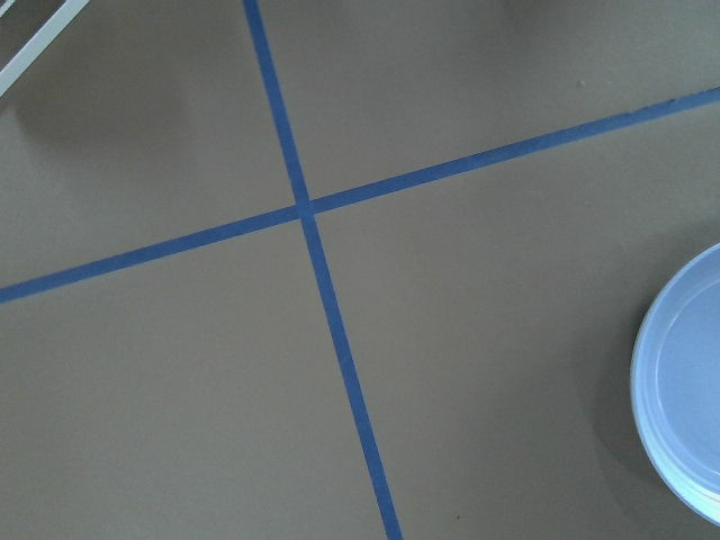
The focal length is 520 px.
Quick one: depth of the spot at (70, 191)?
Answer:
36.1cm
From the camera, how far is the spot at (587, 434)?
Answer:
36.1cm
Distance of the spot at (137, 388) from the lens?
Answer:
35.8cm
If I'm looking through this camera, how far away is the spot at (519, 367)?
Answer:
36.0cm
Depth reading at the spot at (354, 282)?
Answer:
36.0cm
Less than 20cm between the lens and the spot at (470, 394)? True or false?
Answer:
False
